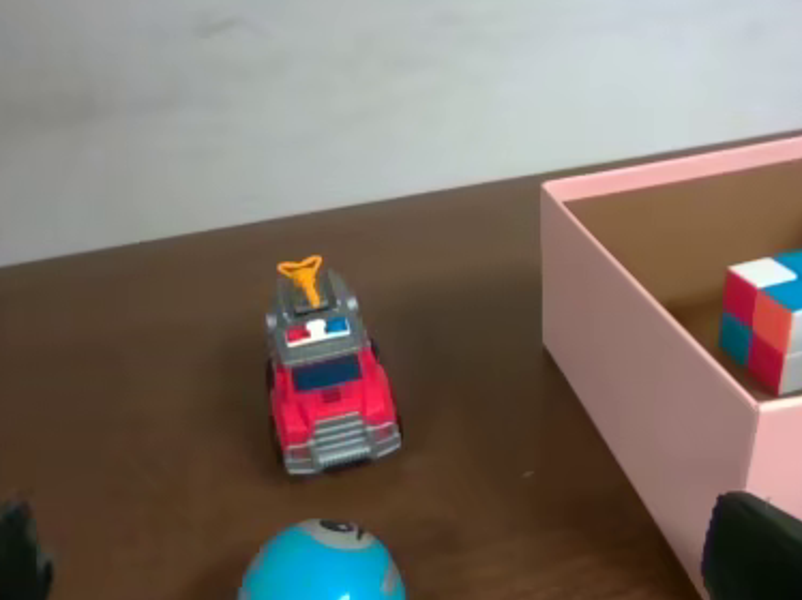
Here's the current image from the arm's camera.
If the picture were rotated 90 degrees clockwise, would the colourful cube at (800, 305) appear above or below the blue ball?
Below
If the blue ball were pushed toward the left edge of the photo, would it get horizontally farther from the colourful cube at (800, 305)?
Yes
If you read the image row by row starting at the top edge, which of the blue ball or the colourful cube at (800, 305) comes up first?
The colourful cube
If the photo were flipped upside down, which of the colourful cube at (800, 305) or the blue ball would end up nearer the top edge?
The blue ball
